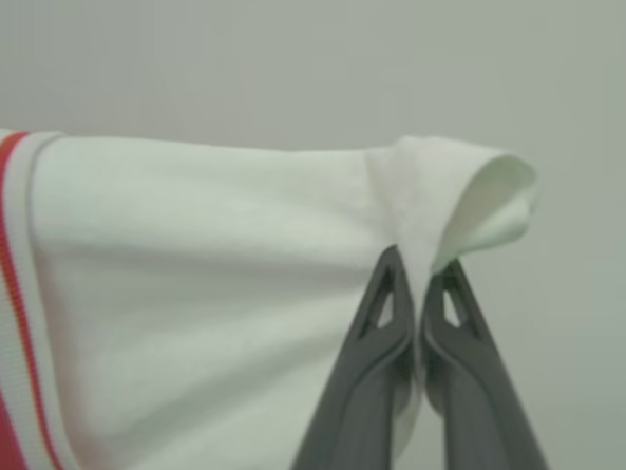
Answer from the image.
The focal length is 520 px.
Depth reading at point (2,101)?
Answer: roughly 35.9 cm
Guess how far point (99,123) is from the lens.
Answer: roughly 35.5 cm
Along the viewing direction, how far away is point (31,80)?
Answer: roughly 35.4 cm
Estimate how far from the lens point (222,10) is.
Answer: roughly 33.1 cm
If I drew a straight line from point (99,123) to point (139,88), how long would it be?
Answer: roughly 3.4 cm
